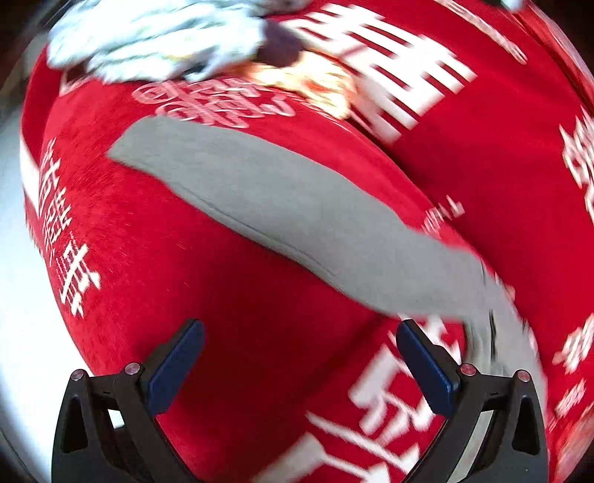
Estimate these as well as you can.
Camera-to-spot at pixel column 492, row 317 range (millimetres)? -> 212 millimeters.
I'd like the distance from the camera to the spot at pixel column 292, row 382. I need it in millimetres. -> 121 millimeters.
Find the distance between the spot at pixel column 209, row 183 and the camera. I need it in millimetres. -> 156 millimeters.
